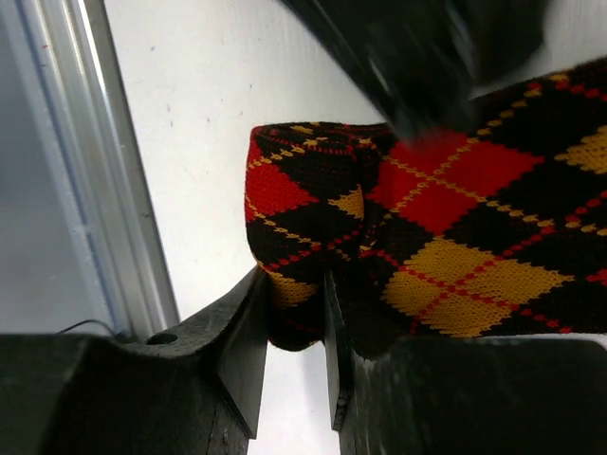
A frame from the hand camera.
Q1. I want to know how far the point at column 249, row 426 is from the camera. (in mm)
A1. 96 millimetres

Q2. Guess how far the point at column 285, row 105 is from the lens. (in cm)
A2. 15.2 centimetres

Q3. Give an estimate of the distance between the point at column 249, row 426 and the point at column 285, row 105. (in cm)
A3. 11.6 centimetres

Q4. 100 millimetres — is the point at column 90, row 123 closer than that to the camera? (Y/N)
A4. N

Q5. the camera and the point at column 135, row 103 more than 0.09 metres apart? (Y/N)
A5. Y

